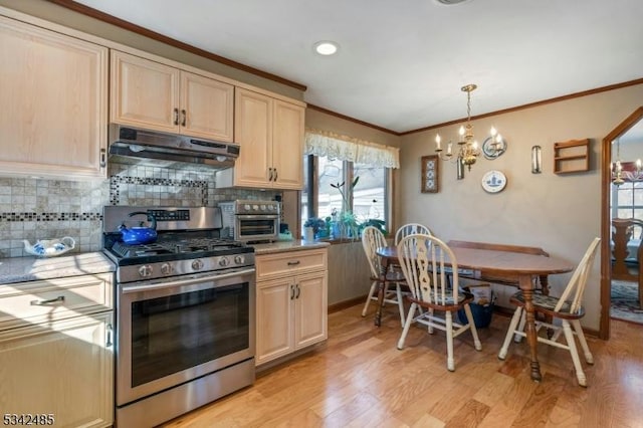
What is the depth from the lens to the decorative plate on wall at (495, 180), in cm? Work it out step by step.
Opposite edges: (481, 181), (507, 181)
Real span parallel to the image plane ≈ 30.2 cm
Apparent span = 507 - 481 = 26 px
Focal length ≈ 310 px
Distance from the camera = focal length * real span / apparent span = 310 * 30.2 / 26 = 360.1 cm
